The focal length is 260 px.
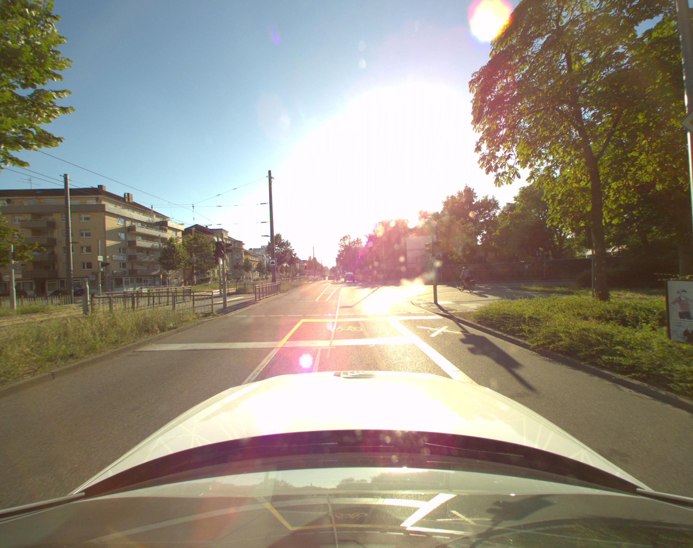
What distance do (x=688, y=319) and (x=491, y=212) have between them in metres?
57.1

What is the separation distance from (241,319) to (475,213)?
174 ft

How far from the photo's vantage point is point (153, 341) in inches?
241

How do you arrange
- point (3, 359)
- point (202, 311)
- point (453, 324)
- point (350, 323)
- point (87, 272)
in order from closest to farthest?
1. point (3, 359)
2. point (453, 324)
3. point (350, 323)
4. point (202, 311)
5. point (87, 272)

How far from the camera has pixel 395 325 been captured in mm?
7814

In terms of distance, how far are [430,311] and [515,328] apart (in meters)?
4.51

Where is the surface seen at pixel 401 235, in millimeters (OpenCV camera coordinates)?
(13152, -9562, 68480)

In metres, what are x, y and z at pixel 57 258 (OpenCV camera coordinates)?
(-50.34, -2.34, 44.40)

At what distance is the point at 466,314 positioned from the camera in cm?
883

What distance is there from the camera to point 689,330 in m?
3.50

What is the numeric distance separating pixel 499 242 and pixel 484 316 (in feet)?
212

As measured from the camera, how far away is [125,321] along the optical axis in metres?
6.77

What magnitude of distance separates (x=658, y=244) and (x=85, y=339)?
2961cm

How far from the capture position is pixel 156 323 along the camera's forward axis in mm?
7291

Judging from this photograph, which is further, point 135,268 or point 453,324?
point 135,268

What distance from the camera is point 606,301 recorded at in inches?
255

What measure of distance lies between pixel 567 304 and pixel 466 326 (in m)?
2.75

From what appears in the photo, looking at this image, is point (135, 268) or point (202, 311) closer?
point (202, 311)

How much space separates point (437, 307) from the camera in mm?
11323

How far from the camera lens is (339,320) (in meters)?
8.82

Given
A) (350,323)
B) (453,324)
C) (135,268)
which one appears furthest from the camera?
(135,268)

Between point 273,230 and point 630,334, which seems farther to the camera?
point 273,230

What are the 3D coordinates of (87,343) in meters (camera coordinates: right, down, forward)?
(-5.69, 1.51, 5.59)
